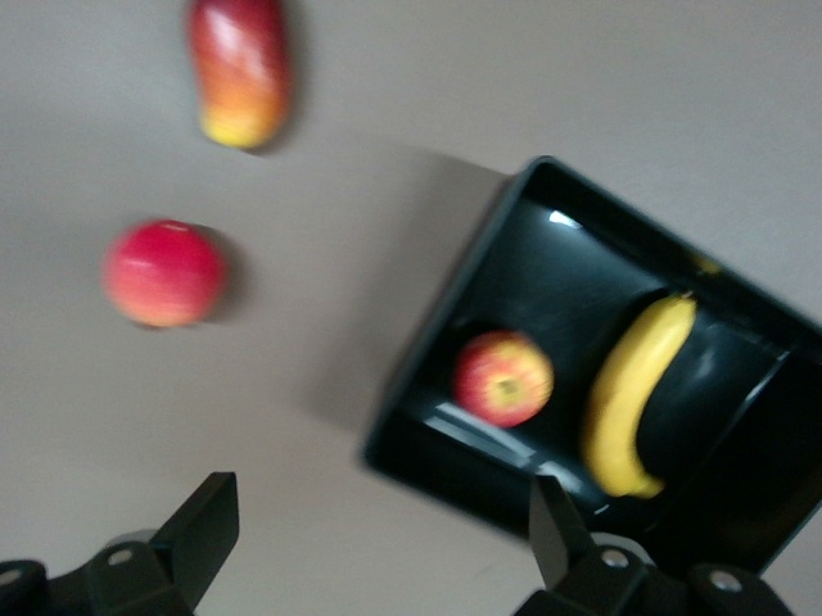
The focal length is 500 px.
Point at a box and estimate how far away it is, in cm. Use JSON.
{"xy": [495, 463], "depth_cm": 46.7}
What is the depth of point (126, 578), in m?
0.10
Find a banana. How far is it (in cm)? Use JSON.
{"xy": [632, 392], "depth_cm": 40.1}
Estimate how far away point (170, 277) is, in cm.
34.4
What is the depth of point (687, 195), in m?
0.40
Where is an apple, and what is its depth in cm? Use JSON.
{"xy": [501, 377], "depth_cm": 36.9}
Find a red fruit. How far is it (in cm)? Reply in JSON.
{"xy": [165, 272], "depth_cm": 34.3}
